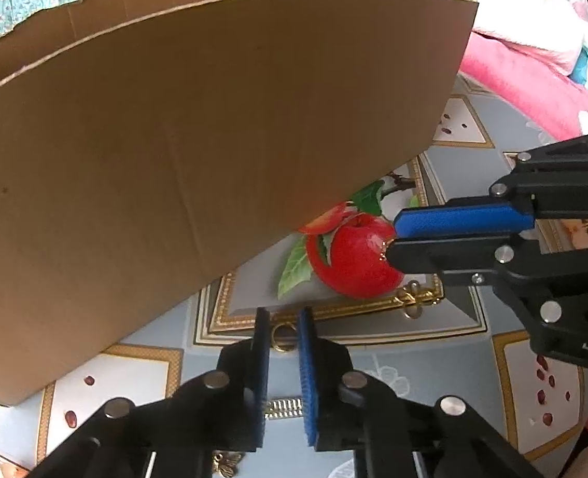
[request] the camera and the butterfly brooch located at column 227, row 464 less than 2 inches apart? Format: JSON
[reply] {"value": false}
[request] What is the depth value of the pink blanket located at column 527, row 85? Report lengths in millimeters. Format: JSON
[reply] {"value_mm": 257}
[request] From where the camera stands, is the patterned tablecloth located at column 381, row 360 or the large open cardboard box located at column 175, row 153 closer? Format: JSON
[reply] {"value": "large open cardboard box"}
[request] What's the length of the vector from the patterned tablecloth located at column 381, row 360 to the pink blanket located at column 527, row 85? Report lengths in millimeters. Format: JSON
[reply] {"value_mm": 348}
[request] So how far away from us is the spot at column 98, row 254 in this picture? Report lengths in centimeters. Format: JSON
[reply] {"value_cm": 7.9}
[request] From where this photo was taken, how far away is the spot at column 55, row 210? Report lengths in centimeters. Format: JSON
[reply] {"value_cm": 6.0}
